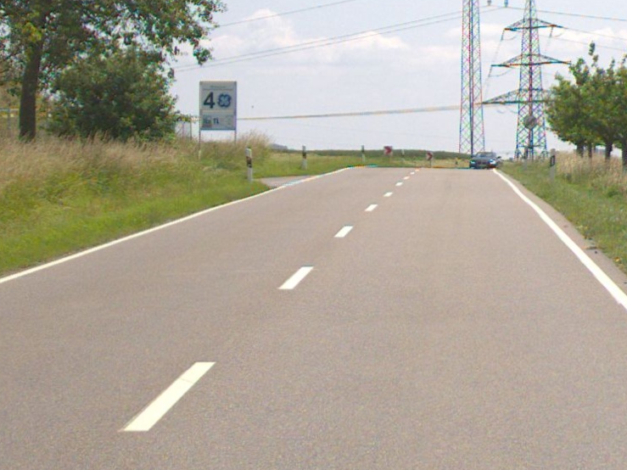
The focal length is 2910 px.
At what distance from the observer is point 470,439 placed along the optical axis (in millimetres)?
14131

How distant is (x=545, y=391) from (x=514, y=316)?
6.18m

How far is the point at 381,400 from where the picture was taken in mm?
16097

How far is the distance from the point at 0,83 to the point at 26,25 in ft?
4.38

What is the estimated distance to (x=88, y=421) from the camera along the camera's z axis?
15.2 meters

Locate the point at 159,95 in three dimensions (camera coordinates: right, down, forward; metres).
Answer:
(-3.79, -3.43, 72.25)

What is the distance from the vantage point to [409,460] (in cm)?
1322

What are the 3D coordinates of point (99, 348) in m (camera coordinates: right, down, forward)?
(-1.46, 0.77, 20.02)

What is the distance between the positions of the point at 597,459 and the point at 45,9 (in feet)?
162

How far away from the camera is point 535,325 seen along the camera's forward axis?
21.7 meters

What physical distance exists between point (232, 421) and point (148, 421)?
1.39ft

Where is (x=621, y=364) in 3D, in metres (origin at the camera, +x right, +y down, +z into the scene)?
(1.94, 0.81, 18.23)

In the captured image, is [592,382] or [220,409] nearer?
[220,409]

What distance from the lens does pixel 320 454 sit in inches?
532

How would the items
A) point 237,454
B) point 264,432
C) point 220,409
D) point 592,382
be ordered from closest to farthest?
point 237,454 < point 264,432 < point 220,409 < point 592,382

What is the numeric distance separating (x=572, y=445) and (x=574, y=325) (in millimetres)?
7914

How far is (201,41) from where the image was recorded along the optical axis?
62.2 metres

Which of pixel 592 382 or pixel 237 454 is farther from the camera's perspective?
pixel 592 382

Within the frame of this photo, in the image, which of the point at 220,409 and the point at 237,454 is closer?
the point at 237,454

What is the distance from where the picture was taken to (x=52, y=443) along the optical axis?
46.3 feet

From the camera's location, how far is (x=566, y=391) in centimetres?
1659

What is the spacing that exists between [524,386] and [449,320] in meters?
5.43

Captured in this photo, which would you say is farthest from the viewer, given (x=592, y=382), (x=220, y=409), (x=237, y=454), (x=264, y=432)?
(x=592, y=382)
